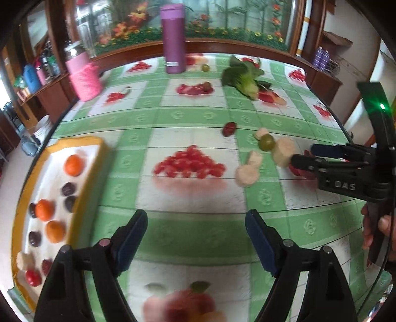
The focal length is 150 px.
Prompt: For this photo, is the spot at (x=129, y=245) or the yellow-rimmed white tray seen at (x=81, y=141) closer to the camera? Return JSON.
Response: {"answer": "spot at (x=129, y=245)"}

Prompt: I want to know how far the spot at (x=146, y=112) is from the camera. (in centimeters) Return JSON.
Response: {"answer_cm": 26.5}

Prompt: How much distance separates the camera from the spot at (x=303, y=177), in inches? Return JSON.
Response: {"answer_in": 7.6}

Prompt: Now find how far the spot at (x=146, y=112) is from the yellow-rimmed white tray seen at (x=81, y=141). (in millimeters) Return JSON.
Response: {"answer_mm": 133}

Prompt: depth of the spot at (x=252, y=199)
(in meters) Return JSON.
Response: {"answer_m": 0.178}

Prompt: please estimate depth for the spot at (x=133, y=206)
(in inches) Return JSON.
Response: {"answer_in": 6.8}

